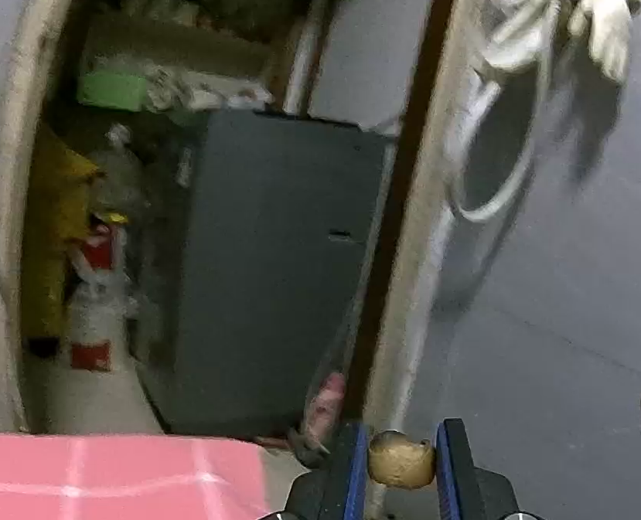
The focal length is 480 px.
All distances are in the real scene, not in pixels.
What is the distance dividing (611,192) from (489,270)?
0.293 m

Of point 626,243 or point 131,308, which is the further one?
point 131,308

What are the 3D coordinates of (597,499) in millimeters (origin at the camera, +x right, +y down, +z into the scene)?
(429, 376, 585)

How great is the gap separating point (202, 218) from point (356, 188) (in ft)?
1.351

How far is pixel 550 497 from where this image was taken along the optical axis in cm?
66.6

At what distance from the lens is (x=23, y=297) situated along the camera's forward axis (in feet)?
4.509

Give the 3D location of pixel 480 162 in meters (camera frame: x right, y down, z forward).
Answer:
(0.296, -0.189, 0.849)

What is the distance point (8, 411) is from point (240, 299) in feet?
2.033

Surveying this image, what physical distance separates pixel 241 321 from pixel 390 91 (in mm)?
765

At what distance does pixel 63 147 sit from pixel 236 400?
39.63 inches

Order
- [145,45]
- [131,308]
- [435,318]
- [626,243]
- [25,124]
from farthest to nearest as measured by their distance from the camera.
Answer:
[145,45], [131,308], [435,318], [626,243], [25,124]

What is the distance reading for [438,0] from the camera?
0.867 metres

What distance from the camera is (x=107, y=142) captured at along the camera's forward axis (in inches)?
58.87

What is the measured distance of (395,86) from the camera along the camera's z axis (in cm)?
128.7

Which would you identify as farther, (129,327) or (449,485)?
(129,327)

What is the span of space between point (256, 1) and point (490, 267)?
5.240 ft

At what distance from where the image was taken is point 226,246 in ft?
3.515

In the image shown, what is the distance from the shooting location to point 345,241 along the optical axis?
1237 millimetres

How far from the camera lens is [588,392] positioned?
0.641 meters

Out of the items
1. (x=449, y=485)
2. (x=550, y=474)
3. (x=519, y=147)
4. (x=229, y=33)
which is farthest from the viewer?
(x=229, y=33)

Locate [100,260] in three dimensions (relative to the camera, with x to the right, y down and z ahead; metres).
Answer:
(-0.728, -0.016, 1.451)

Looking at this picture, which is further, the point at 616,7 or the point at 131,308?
the point at 131,308

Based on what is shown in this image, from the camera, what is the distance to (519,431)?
75.2cm
